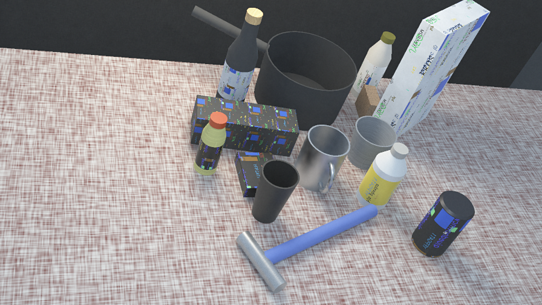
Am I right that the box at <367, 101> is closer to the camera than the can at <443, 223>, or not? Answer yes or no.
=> No
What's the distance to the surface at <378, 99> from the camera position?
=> 4.2 feet
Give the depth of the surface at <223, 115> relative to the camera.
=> 3.3 feet
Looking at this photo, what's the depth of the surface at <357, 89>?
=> 4.4 feet
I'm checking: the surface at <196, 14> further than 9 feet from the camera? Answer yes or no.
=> No
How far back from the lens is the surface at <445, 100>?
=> 4.8 feet
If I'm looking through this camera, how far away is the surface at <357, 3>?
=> 5.1 feet
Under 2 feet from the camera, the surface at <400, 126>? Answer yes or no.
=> No
